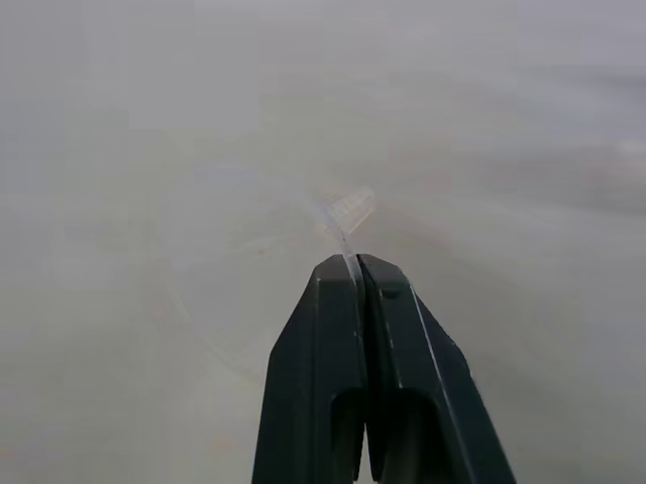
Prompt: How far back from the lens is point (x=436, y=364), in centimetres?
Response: 6.1

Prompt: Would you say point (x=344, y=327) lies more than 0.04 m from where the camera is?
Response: yes

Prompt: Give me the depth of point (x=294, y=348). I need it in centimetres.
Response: 6.4

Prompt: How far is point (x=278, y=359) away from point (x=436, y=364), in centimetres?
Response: 2.5

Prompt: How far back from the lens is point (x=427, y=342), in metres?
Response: 0.064

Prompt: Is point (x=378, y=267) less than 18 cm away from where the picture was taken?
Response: yes

